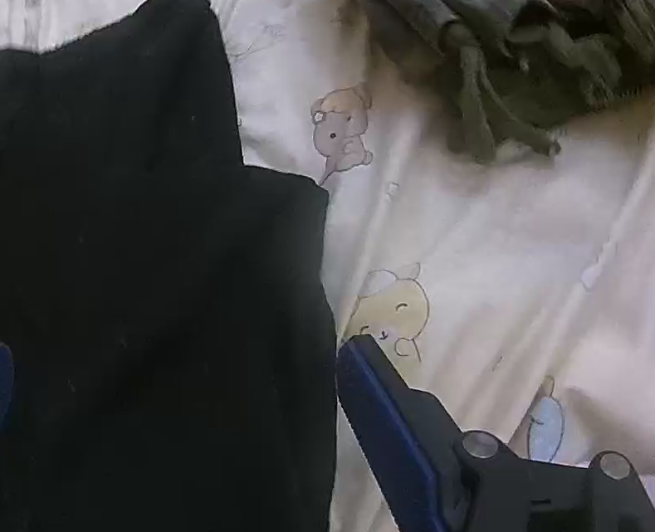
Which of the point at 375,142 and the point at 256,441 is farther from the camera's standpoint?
the point at 375,142

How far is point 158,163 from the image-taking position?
310 mm

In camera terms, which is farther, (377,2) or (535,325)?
(377,2)

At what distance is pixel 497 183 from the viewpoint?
0.26 m

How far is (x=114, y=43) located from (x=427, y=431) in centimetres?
40.1

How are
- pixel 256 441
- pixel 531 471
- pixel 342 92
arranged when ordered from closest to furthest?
pixel 531 471, pixel 256 441, pixel 342 92

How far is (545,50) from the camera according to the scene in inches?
9.05

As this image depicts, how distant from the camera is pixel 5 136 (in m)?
0.34

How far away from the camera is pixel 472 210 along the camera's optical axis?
0.834 feet

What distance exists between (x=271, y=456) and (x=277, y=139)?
201 millimetres

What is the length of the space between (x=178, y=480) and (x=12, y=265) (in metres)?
0.19

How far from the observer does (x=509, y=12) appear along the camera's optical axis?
0.21 metres

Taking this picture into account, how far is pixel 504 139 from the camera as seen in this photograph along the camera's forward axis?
25.6 centimetres

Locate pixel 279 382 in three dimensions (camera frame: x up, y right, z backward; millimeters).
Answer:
(-54, -21, -233)

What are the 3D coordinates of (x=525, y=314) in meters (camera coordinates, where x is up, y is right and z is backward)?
(-0.023, 0.092, -0.221)

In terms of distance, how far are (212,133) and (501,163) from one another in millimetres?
183

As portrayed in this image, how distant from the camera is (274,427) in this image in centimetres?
21.8

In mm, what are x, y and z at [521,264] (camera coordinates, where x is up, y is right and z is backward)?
(-1, 94, -233)

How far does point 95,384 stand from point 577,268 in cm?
23.8

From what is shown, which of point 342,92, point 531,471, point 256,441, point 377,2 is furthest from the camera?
point 342,92

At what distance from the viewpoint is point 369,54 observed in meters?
0.33
